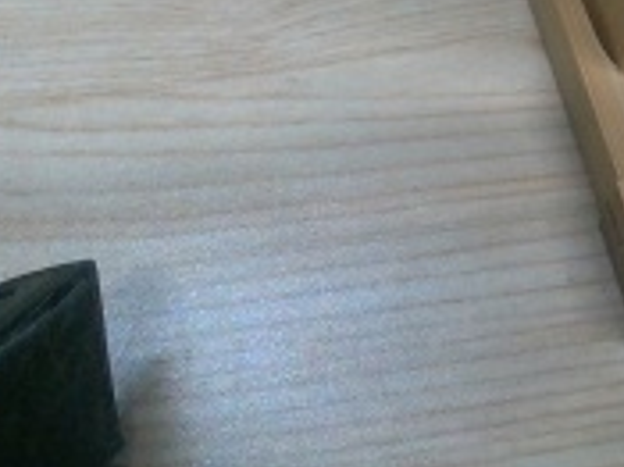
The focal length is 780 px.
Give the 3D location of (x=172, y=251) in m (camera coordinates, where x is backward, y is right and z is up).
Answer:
(-0.109, -0.018, -0.003)

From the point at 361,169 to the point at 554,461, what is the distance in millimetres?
48

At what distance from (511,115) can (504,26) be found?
17 mm

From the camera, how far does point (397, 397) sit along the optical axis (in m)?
0.096

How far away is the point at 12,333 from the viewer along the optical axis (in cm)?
7.0

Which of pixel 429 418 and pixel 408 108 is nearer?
pixel 429 418

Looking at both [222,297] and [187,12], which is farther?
[187,12]

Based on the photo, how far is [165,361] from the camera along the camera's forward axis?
10.2cm

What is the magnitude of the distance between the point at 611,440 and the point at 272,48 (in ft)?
0.251

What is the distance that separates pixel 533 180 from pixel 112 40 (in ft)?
0.226

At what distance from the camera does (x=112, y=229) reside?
11.2 cm

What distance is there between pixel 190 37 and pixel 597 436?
8.5cm

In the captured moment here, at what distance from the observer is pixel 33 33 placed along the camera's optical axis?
0.427 feet

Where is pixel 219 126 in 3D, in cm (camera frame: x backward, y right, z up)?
(-11.8, -1.3, 1.6)

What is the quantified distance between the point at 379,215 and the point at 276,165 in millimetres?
17

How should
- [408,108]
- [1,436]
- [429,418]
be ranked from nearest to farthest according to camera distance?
[1,436] < [429,418] < [408,108]

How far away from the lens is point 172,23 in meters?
0.128

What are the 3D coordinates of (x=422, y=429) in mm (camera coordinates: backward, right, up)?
(-94, 14, -24)

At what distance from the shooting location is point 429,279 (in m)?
0.103

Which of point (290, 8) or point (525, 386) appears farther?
point (290, 8)

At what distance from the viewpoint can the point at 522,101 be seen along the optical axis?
0.114 meters

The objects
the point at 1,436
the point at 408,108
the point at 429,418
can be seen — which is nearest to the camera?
the point at 1,436

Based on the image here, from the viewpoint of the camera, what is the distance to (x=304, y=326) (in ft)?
0.334
